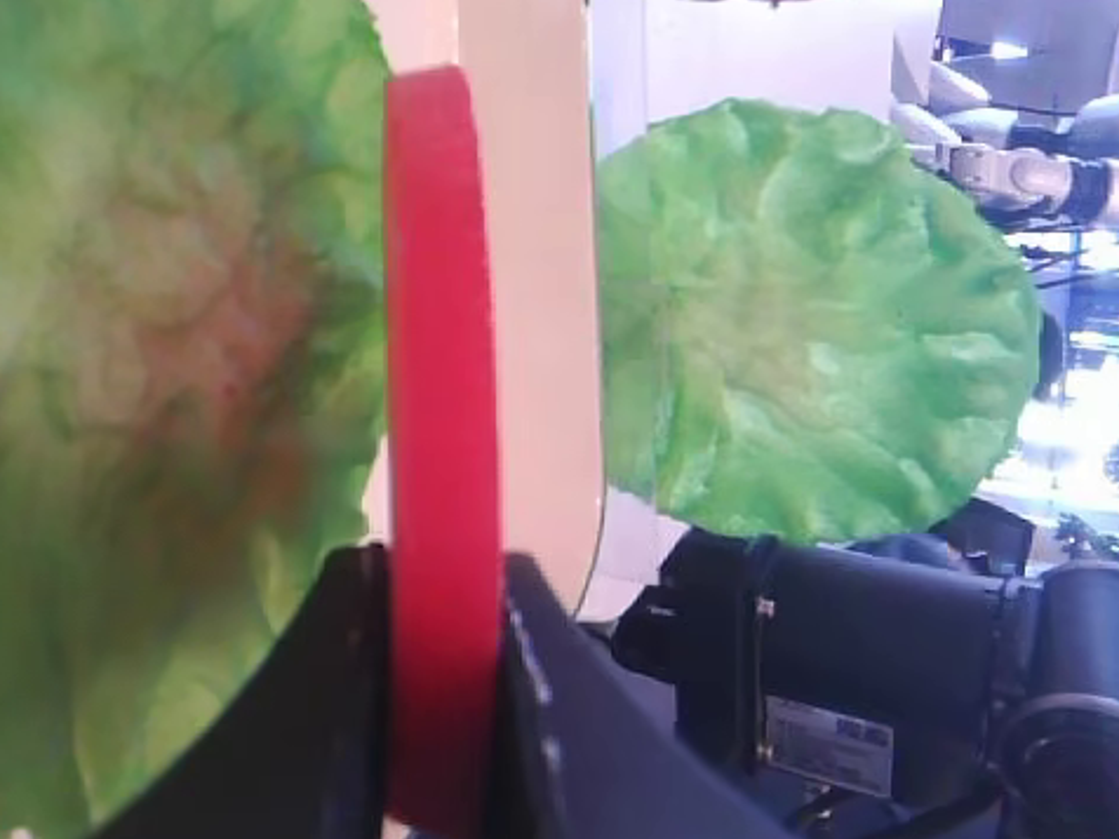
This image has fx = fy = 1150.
Query: What's the physical length of the held tomato slice?
Result: 7.1 cm
